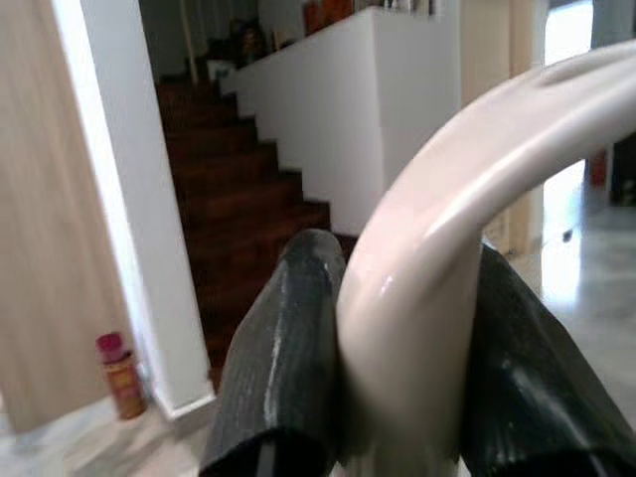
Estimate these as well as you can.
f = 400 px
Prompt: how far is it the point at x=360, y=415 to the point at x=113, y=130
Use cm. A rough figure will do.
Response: 113

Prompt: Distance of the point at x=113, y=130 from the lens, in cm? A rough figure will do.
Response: 102

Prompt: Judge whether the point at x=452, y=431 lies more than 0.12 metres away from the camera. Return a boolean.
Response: false

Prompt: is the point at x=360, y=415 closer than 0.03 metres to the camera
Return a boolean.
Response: false

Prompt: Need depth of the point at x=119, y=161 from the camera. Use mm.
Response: 1027

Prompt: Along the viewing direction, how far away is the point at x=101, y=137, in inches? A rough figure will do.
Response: 42

